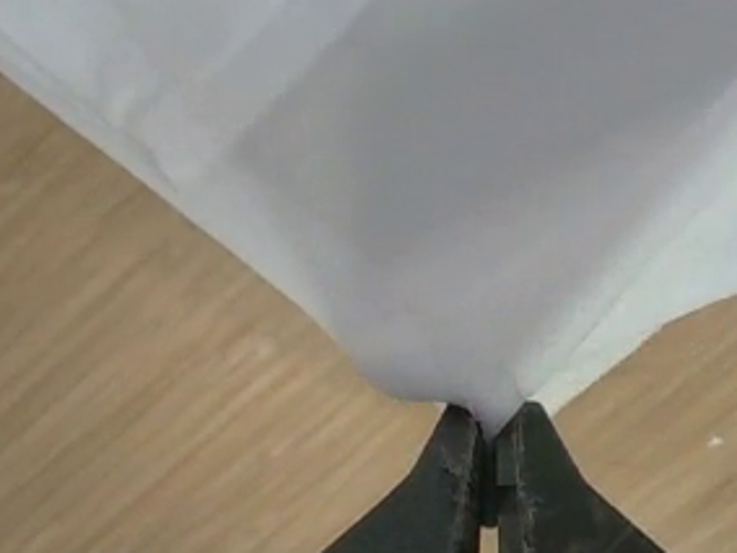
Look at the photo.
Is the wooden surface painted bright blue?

No, it's light brown.

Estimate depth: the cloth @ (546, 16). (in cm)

21.7

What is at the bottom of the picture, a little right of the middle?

It is a pair of dark gripper fingers, closed together.

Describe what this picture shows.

A dark gripper pinches the corner of a thin, whitish sheet of material above a light brown wood-grain surface.

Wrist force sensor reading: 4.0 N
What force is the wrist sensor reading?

4.0 N

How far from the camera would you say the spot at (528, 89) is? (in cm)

22.3

